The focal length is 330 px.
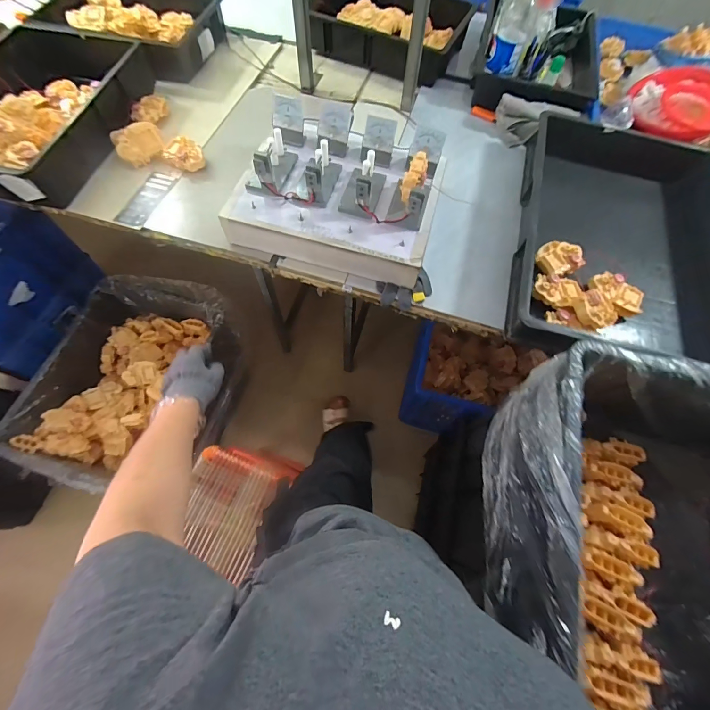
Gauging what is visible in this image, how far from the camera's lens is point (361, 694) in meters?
0.15

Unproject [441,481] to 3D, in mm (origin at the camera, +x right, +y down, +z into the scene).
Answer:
(263, 383, 1008)

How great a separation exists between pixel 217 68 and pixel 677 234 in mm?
1289

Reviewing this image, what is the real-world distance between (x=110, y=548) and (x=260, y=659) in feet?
0.48

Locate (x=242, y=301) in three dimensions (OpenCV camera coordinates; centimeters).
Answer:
(-46.2, -21.7, 136.4)

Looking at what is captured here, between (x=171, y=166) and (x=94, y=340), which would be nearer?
(x=171, y=166)

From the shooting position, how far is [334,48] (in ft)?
3.17

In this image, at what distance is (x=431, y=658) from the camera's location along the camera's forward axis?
0.18 meters

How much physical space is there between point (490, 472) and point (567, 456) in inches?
7.16

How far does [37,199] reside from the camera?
0.71 meters

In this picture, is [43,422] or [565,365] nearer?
[565,365]

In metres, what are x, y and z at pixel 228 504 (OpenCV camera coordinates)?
(-0.273, 0.322, 0.721)

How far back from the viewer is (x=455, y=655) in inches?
7.59

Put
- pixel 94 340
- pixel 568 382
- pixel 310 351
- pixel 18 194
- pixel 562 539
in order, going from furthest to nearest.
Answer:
pixel 310 351 > pixel 94 340 > pixel 18 194 > pixel 568 382 > pixel 562 539

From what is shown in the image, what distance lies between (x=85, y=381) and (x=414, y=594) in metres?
1.17

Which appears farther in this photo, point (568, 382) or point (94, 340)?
point (94, 340)

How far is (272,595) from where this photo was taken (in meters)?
0.20

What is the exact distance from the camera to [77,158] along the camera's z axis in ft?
2.39

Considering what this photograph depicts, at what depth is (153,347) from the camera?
3.455 feet

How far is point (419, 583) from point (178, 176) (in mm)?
921

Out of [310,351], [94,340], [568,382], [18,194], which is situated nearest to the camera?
[568,382]

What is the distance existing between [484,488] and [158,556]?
0.50 meters

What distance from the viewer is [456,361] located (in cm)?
112.8
